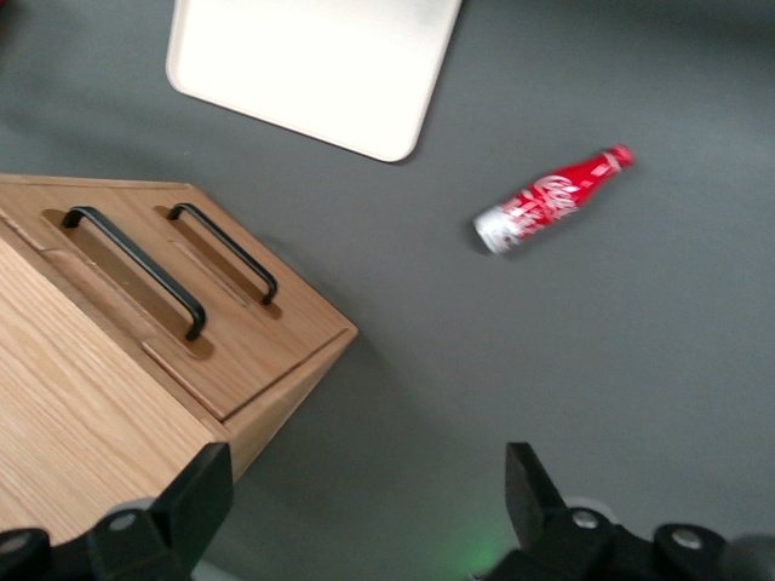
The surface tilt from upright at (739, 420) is 90 degrees.
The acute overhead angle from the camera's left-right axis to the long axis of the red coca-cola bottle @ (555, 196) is 33 degrees.
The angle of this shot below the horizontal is 70 degrees.
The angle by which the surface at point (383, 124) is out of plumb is 90 degrees.
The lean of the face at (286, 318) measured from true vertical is 2 degrees.
